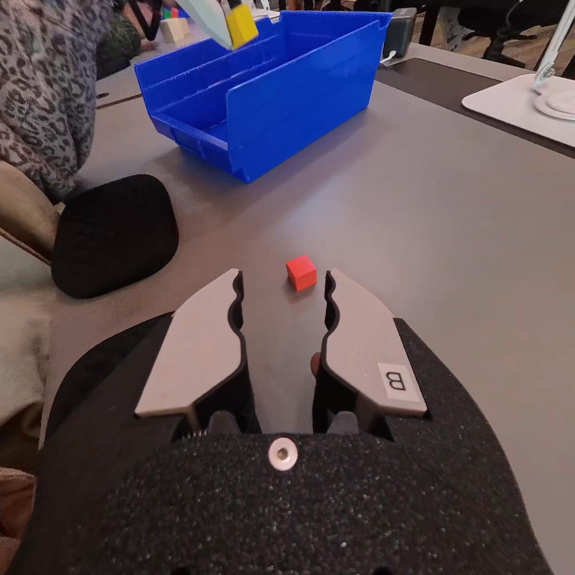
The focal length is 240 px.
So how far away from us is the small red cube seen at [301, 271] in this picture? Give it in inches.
7.9in
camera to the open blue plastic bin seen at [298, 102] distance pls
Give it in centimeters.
29.1cm
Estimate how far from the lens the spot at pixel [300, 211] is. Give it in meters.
0.275m
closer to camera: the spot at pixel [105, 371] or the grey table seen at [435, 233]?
the spot at pixel [105, 371]
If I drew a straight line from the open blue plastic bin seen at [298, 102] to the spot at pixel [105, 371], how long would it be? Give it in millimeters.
339mm
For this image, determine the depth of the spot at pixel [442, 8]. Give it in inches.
65.2in
